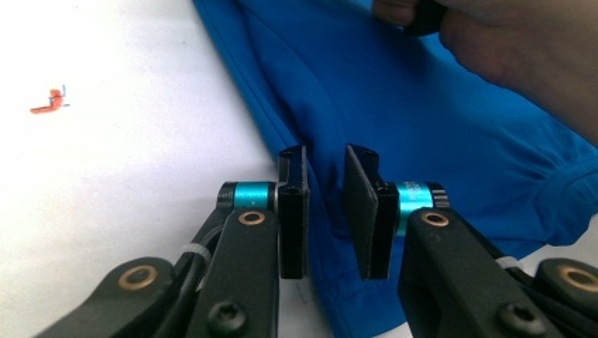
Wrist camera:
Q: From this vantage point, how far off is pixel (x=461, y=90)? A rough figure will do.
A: around 0.19m
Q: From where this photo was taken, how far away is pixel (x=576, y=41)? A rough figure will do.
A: around 0.11m
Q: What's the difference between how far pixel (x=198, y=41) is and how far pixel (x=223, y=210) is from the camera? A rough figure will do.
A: around 0.06m
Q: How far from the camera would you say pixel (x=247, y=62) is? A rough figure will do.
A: around 0.13m
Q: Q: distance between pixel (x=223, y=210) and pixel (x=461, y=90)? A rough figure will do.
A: around 0.17m
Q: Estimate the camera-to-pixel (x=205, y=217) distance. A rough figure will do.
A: around 0.10m
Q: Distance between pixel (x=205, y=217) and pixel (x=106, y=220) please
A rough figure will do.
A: around 0.03m
